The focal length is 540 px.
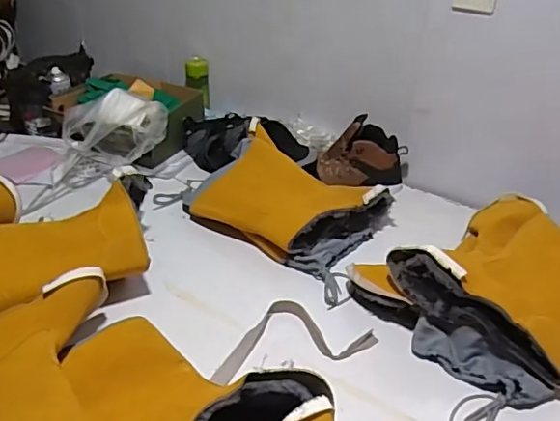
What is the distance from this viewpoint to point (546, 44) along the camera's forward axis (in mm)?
1050

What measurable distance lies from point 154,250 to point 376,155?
21.67 inches

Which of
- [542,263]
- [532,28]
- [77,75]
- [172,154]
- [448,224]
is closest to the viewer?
[542,263]

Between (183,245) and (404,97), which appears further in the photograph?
(404,97)

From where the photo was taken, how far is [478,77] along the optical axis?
3.787ft

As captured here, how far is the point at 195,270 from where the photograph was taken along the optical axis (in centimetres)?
103.3

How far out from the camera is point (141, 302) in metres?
0.948

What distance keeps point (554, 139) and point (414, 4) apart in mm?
411

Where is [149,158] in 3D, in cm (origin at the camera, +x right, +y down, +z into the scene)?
(-32.7, -12.9, 134.7)

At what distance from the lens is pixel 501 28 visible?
1.086m

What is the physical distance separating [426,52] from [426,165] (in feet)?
0.869

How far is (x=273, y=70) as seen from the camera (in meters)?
1.496

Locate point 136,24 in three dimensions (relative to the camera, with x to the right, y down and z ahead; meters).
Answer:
(-0.459, -0.595, 1.725)

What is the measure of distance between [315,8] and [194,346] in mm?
902

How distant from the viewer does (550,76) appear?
1.073 metres

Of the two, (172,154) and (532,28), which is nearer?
(532,28)

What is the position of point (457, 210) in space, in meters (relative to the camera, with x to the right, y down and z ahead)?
(0.405, -0.001, 1.234)

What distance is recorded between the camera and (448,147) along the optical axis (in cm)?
125.2

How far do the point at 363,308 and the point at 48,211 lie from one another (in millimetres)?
733

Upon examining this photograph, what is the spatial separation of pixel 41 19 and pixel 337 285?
1585 mm

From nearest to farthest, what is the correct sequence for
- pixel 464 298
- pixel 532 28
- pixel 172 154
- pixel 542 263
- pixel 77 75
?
pixel 464 298
pixel 542 263
pixel 532 28
pixel 172 154
pixel 77 75

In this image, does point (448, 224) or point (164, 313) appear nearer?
point (164, 313)

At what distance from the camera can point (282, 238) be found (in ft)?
3.303
